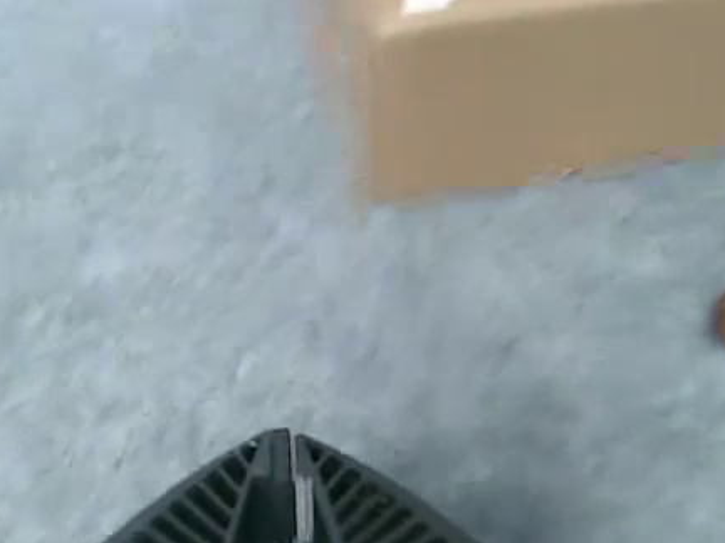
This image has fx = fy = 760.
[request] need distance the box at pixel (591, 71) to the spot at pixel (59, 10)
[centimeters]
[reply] My estimate is 21.5 cm.
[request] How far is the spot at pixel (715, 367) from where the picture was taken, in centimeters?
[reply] The spot at pixel (715, 367) sits about 21.9 cm away.
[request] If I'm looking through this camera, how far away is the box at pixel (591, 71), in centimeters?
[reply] The box at pixel (591, 71) sits about 22.7 cm away.
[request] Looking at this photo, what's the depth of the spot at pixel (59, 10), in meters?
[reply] Roughly 0.315 m.
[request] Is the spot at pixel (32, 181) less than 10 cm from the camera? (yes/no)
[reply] No
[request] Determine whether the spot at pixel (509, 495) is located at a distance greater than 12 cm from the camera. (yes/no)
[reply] Yes
